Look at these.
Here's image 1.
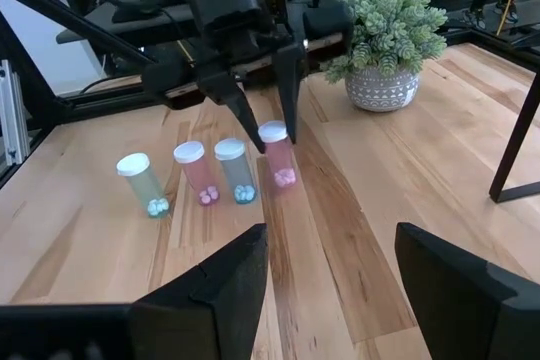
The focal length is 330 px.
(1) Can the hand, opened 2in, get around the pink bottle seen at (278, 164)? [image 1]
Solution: Yes
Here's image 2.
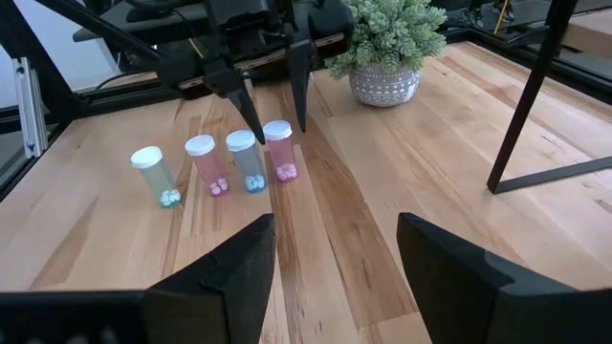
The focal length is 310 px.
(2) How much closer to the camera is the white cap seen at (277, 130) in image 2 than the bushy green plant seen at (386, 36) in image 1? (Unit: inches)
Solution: 1.8in
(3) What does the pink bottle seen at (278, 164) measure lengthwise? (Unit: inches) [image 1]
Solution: 2.6in
